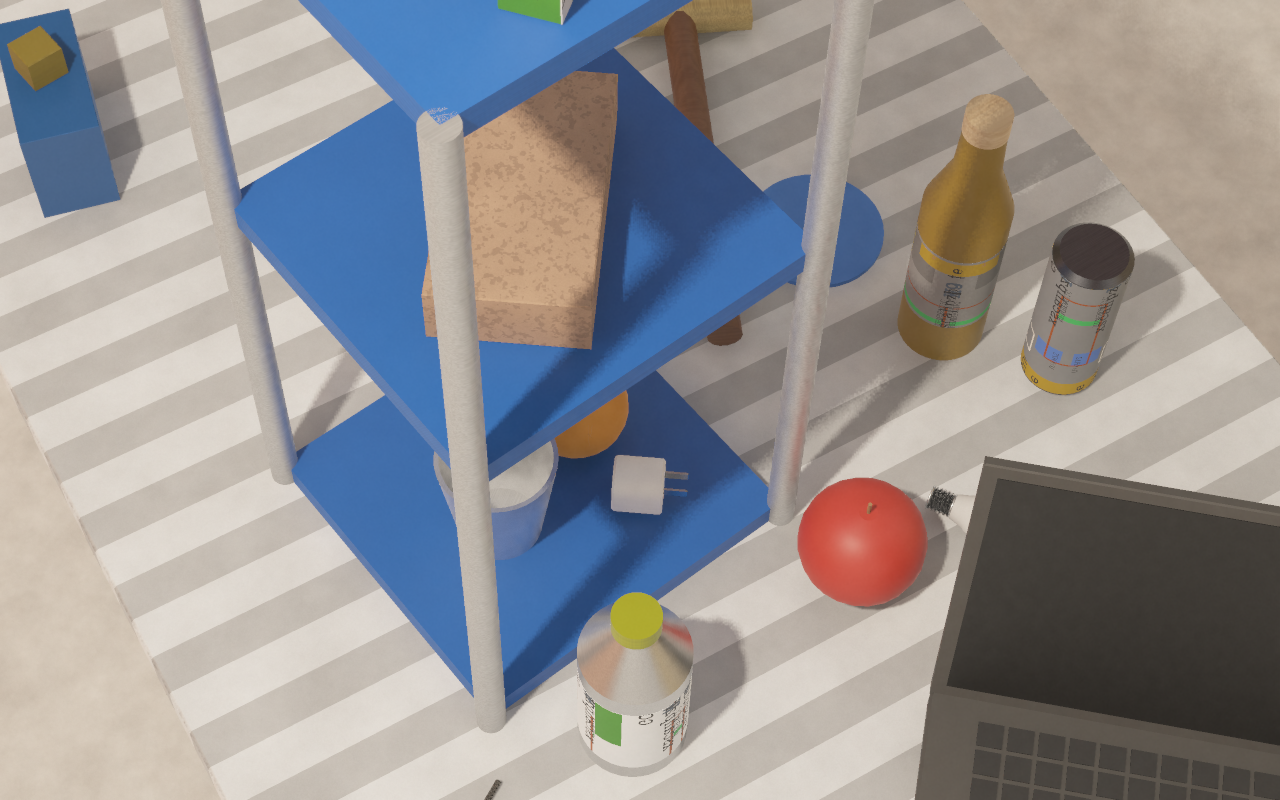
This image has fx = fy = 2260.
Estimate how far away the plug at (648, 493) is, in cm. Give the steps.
Real size ≈ 3.6 cm
Edge pixels: (647, 513), (652, 458)
Size in pixels = √((652 - 647)² + (513 - 458)²) = 55 px
Depth = focal length · real size / size in pixels = 2260 · 3.6 / 55 = 147.9 cm
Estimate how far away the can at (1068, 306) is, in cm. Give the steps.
Real size ≈ 5.2 cm
Edge pixels: (1038, 296), (1114, 321)
Size in pixels = √((1114 - 1038)² + (321 - 296)²) = 80 px
Depth = focal length · real size / size in pixels = 2260 · 5.2 / 80 = 146.9 cm
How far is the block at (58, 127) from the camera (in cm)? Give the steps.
Real size ≈ 14.0 cm
Edge pixels: (30, 17), (79, 209)
Size in pixels = √((79 - 30)² + (209 - 17)²) = 198 px
Depth = focal length · real size / size in pixels = 2260 · 14.0 / 198 = 159.8 cm
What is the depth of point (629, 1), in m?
0.957
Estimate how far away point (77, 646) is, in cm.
245.7
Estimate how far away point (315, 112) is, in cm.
167.0
